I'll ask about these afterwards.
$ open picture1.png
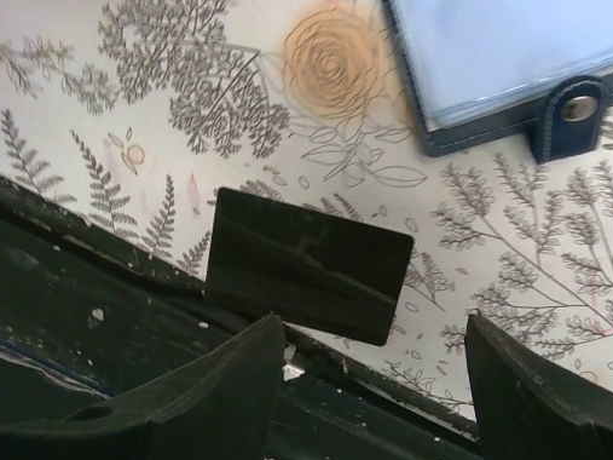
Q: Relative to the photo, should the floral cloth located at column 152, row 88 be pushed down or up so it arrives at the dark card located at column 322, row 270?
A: down
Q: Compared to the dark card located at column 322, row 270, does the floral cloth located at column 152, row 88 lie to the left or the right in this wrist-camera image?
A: left
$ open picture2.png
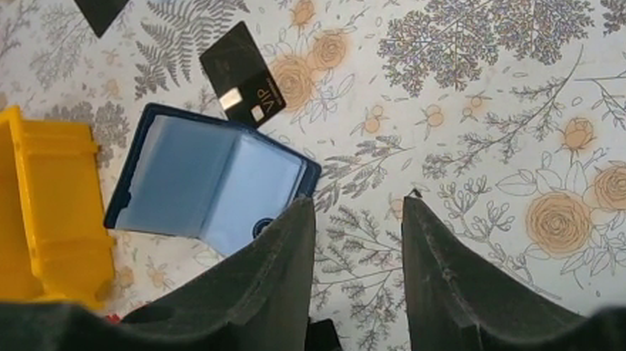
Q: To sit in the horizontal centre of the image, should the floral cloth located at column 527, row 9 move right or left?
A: left
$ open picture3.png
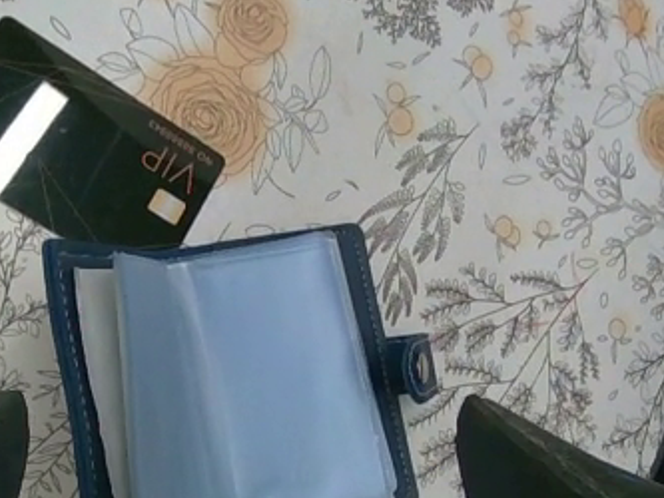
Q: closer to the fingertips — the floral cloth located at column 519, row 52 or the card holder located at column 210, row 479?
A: the card holder
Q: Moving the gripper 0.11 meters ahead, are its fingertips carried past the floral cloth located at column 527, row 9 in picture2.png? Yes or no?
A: no
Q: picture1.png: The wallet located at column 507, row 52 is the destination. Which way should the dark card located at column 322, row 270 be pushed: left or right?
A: right
